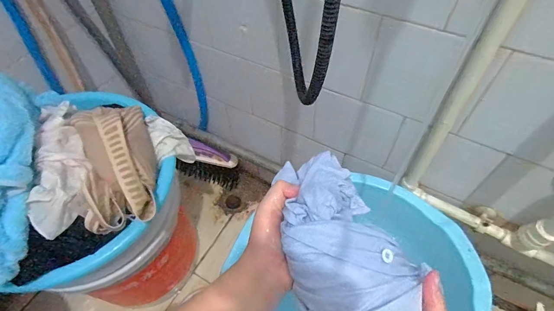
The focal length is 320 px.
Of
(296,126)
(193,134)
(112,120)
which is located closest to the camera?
(112,120)

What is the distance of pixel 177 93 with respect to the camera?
2.688ft

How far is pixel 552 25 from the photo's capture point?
1.062 ft

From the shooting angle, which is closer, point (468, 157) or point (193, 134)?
point (468, 157)

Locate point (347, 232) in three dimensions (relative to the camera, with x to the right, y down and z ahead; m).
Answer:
(0.063, 0.069, 0.288)

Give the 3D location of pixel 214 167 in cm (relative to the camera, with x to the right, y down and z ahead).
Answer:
(-18.6, 3.7, 96.4)

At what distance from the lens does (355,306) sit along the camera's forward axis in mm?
271

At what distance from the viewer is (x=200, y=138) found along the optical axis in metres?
0.852

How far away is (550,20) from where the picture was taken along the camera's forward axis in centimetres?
32.2

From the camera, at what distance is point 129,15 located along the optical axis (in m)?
0.679

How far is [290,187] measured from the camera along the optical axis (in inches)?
12.87

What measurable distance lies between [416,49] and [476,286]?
0.329 metres

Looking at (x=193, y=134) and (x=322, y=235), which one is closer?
(x=322, y=235)

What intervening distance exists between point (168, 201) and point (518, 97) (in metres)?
0.534

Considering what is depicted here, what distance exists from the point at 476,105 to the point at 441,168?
5.75 inches

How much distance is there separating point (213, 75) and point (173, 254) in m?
0.460

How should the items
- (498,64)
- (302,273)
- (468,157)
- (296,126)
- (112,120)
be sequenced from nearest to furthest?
(302,273), (498,64), (112,120), (468,157), (296,126)

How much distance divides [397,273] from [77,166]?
1.392ft

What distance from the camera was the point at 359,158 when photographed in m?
0.665

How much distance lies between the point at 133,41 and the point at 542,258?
0.874 metres

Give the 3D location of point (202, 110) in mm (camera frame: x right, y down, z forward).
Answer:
(-181, -109, 787)

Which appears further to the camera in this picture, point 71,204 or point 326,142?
point 326,142

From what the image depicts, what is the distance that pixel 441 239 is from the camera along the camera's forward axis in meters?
0.482
